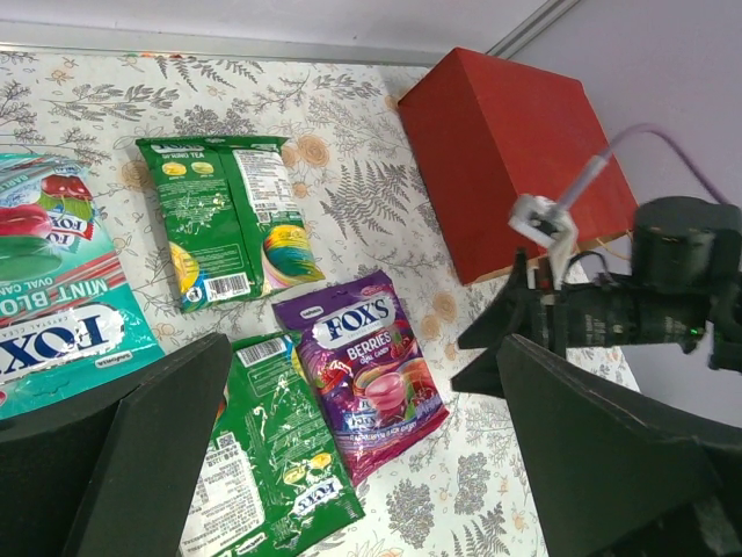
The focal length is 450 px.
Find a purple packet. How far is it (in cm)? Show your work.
Pixel: (359, 351)
Edges: (329, 288), (403, 450)
Size in pixels = sqrt((403 - 329)^2 + (450 - 288)^2) = 178 px
Real size ≈ 17.1 cm
Depth = focal length * real size / size in pixels = 450 * 17.1 / 178 = 43.2 cm
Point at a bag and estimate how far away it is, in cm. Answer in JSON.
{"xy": [71, 312], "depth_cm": 29.4}
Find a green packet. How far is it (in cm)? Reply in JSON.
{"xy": [274, 493], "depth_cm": 33.2}
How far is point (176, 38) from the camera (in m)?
0.435
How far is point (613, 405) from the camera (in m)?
0.086
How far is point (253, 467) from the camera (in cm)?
32.5
